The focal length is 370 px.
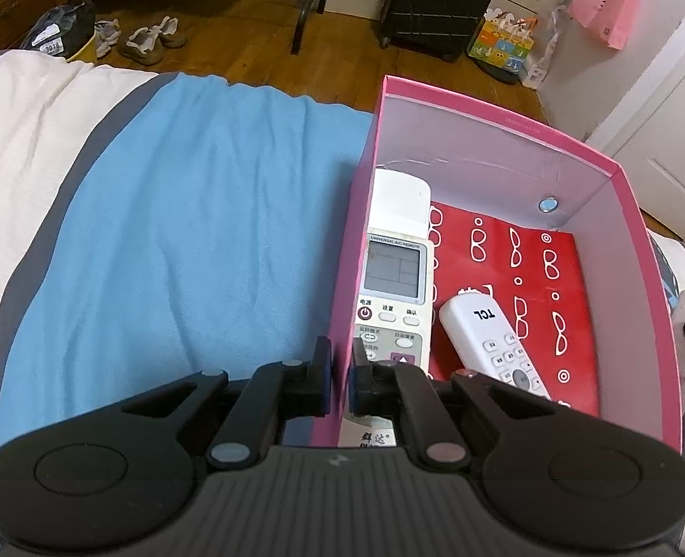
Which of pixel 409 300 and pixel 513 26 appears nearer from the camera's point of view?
pixel 409 300

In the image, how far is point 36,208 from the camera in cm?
22.0

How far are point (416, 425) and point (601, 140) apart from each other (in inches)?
55.20

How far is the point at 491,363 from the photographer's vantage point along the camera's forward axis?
0.645 ft

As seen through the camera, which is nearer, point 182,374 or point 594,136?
point 182,374

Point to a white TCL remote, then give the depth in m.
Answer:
[494, 345], 0.203 m

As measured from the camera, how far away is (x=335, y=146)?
312 mm

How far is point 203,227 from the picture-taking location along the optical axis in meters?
0.251

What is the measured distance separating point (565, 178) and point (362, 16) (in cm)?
141.6

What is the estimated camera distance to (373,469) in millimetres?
58

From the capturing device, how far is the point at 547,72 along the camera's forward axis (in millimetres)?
1263

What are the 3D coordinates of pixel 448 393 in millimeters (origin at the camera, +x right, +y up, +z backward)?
(27, -29, -88)

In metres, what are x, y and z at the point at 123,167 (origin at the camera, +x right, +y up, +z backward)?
(-0.179, 0.089, -0.255)

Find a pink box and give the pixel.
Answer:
(646, 262)

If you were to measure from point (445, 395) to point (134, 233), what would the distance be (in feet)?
0.782

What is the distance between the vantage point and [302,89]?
978 mm

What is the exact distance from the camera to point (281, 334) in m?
0.229

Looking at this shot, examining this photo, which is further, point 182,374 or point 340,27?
point 340,27

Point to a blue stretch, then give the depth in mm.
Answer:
[184, 252], 239 mm

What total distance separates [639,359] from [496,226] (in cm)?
15.8
